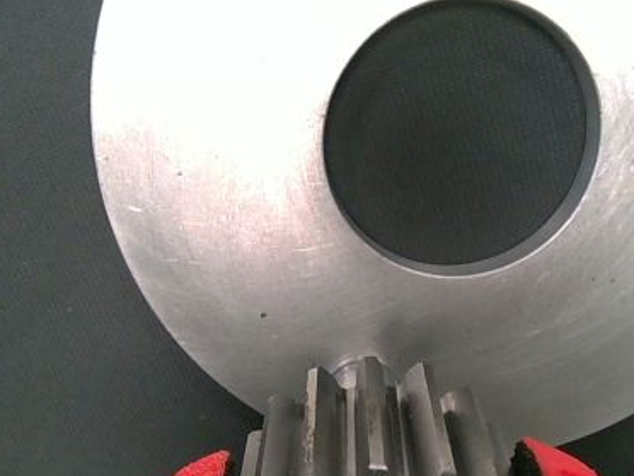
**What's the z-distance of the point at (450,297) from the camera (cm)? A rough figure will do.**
13cm

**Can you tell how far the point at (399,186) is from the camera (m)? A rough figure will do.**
0.13m

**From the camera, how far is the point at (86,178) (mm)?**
132mm

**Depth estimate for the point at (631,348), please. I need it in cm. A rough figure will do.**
13cm

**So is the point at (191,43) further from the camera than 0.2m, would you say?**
nope

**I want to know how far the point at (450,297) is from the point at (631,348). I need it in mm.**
39mm

